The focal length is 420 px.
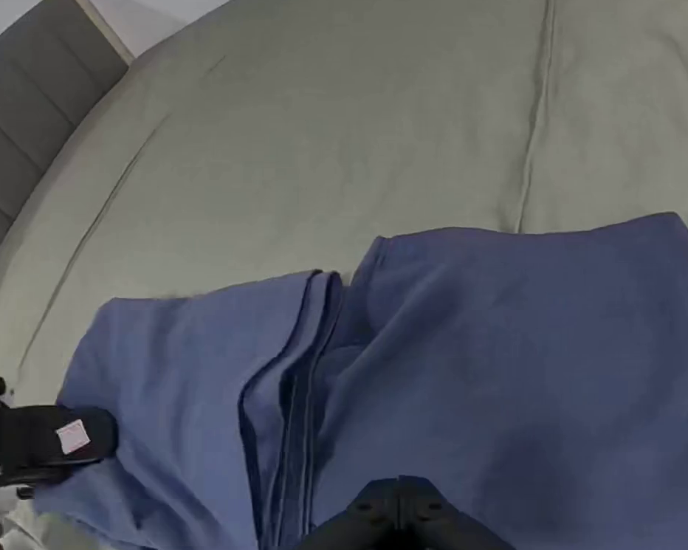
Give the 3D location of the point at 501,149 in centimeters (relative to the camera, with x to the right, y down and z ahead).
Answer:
(9.7, -8.1, 24.4)

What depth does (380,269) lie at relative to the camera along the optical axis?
0.706 feet

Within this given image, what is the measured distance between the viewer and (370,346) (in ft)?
0.612

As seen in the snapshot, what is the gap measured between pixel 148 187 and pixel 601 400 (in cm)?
46.3

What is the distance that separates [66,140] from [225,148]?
829 mm

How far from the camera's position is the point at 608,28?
0.280 meters

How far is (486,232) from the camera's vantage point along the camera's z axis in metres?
0.207

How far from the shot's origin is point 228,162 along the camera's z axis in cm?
37.8

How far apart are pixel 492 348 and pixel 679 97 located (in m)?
0.231

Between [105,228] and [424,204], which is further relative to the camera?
[105,228]

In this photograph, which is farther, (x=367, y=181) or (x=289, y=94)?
(x=289, y=94)

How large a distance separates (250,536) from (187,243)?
9.48 inches

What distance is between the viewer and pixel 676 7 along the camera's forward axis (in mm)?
268

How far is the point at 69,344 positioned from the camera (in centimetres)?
34.7

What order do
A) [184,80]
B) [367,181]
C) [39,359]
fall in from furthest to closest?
[184,80] > [39,359] > [367,181]

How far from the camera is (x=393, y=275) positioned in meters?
0.209

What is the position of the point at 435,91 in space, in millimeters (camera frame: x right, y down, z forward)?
(69, -146, 308)

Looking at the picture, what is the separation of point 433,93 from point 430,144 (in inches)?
2.56

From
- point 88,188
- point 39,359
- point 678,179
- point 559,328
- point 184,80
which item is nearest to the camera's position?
point 559,328

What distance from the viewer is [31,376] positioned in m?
0.361

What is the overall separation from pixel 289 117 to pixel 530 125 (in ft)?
0.730

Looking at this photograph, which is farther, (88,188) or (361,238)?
(88,188)

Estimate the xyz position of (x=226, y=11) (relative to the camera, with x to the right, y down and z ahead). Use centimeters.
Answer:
(-29.7, -63.4, 87.2)
